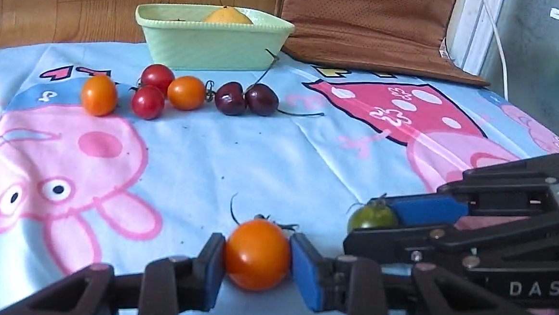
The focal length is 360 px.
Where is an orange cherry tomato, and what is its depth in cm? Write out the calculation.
Position in the image: (257, 254)
Edge pixels: (254, 218), (260, 291)
Size in the image = sqrt((260 - 254)^2 + (291 - 218)^2) = 73 px
True size ≈ 3.1 cm
Distance from the camera = focal length * true size / size in the image = 360 * 3.1 / 73 = 15.3 cm
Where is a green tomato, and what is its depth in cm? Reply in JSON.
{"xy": [372, 217], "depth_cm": 17.2}
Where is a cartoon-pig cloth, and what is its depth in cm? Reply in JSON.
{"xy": [206, 160], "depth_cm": 22.8}
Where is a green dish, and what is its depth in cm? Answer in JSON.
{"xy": [216, 49], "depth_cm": 35.5}
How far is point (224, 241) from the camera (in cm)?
14.7
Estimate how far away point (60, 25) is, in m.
0.425
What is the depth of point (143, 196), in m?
0.189
